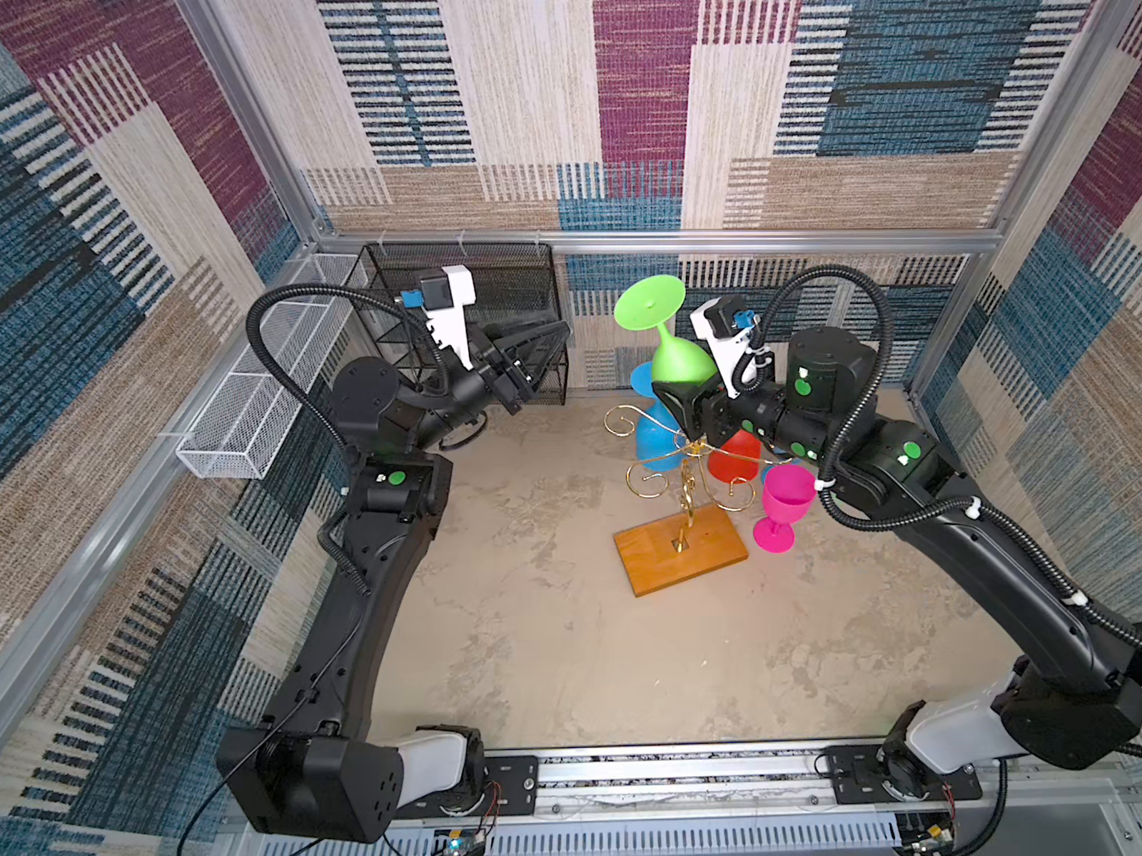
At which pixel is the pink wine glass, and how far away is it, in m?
(773, 535), 0.985 m
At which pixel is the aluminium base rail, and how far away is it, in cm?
(776, 801), 74.0 cm
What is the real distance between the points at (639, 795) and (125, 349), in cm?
83.6
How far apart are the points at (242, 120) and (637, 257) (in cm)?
62.8
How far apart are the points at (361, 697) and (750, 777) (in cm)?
57.9
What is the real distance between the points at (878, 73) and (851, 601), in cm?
81.1
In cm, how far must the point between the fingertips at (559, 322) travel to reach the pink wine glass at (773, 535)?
60.5
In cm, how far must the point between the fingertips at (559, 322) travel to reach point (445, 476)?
19.8
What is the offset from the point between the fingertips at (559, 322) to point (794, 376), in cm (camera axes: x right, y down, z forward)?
21.4, 7.2, -11.8
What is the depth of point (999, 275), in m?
0.98
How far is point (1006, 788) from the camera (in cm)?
72.1
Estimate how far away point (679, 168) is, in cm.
87.9
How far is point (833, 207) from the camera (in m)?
0.94
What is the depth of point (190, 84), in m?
0.70
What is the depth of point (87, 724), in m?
0.56
